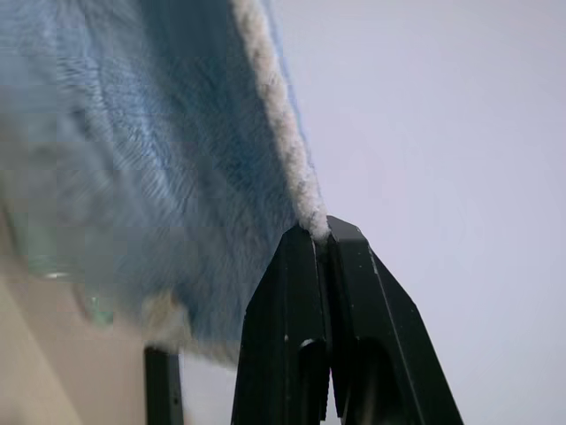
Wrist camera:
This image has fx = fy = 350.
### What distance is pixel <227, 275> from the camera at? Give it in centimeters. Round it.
11

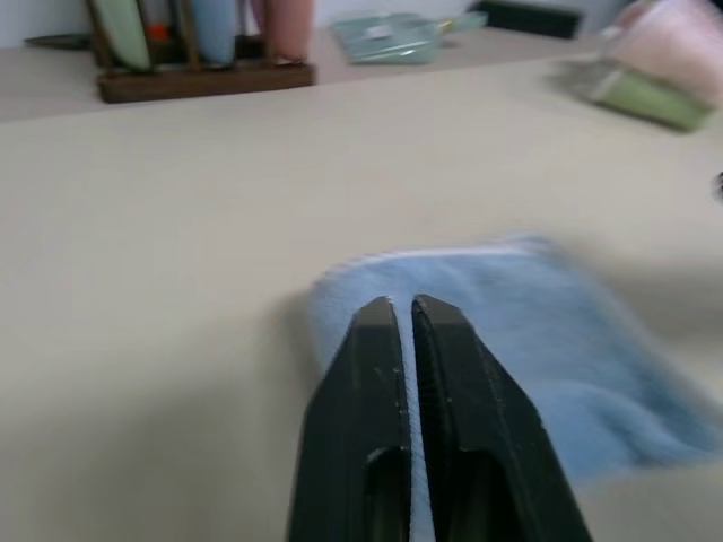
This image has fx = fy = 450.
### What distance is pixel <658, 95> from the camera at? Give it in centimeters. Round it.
47

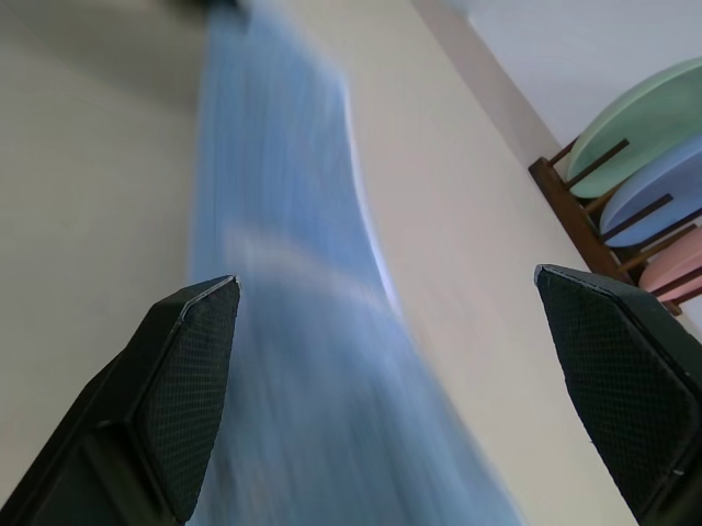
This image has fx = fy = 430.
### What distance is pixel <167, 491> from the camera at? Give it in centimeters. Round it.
6

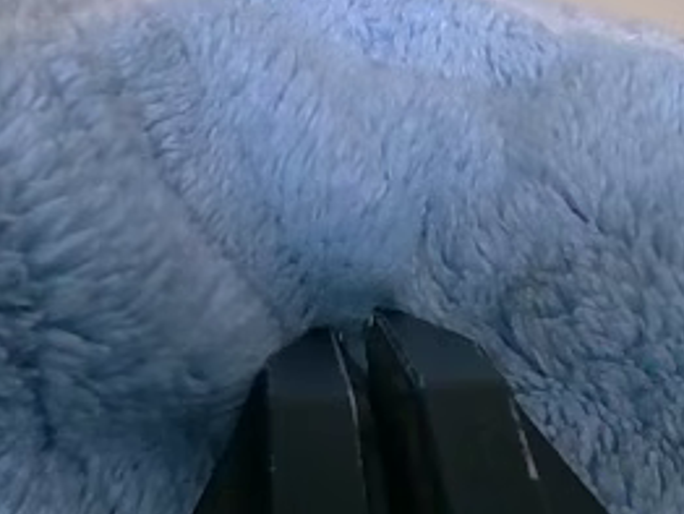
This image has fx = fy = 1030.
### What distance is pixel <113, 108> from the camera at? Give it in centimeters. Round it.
9

